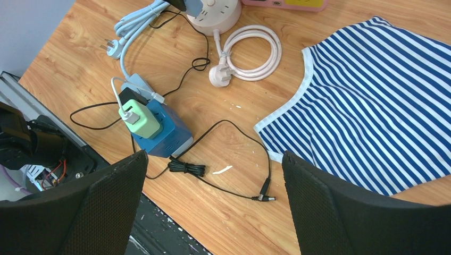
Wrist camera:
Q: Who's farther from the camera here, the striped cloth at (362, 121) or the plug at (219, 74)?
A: The plug
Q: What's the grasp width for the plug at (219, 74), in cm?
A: 3.7cm
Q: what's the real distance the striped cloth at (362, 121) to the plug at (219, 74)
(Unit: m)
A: 0.221m
